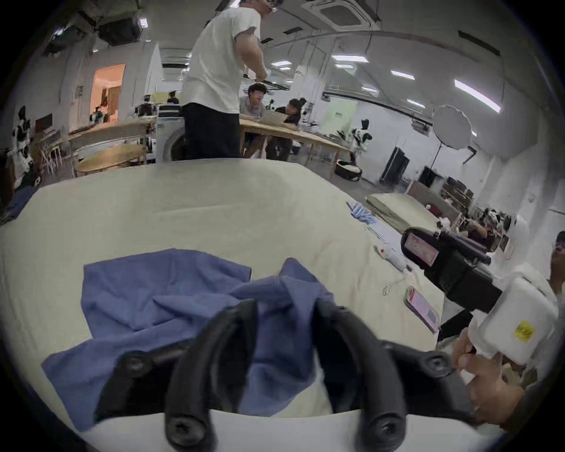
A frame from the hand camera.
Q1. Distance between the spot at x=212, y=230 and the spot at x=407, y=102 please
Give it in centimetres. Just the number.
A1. 792

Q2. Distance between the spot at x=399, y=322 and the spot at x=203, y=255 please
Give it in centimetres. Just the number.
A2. 46

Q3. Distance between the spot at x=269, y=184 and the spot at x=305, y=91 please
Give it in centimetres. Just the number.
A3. 665

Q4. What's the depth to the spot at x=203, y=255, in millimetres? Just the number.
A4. 290

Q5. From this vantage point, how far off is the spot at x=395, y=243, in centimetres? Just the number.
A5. 58

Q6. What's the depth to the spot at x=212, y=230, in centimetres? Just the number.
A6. 38

